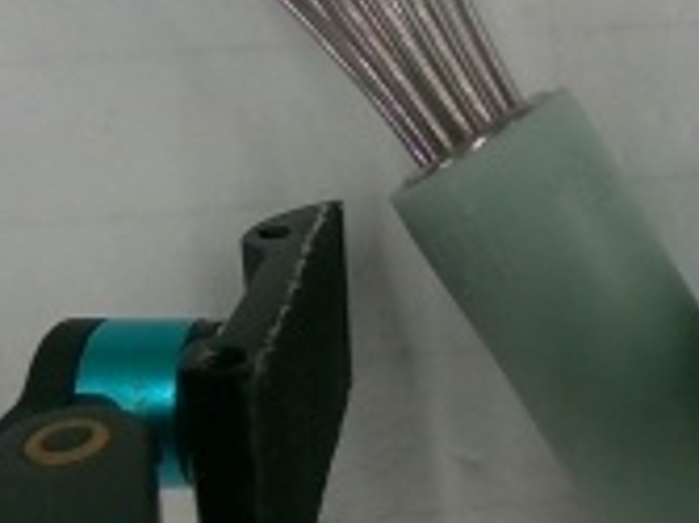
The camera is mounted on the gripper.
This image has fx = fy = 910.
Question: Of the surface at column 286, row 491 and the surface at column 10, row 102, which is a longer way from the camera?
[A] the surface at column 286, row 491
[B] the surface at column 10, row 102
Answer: [B] the surface at column 10, row 102

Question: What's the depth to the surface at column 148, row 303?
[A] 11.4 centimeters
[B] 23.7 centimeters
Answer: [A] 11.4 centimeters

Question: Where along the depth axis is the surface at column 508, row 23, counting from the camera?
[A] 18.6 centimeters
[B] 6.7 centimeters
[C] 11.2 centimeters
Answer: [C] 11.2 centimeters

